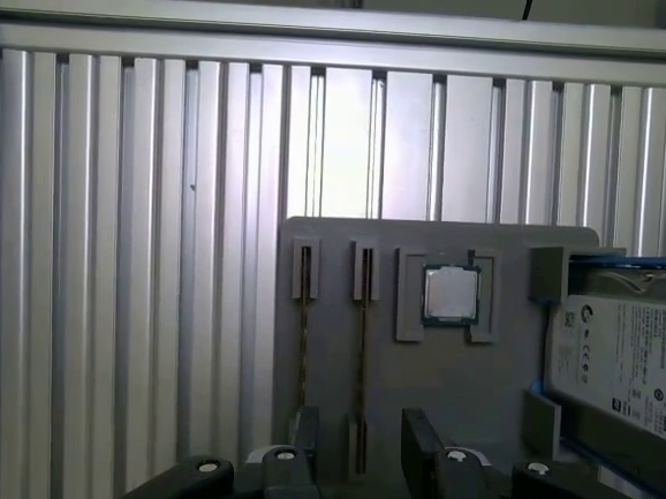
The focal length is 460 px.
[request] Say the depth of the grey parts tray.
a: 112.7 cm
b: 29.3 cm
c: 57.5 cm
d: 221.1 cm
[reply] b
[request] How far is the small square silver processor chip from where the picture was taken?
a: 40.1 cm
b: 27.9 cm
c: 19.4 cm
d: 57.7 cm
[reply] b
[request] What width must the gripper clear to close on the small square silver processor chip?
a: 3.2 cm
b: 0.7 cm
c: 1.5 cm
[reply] a
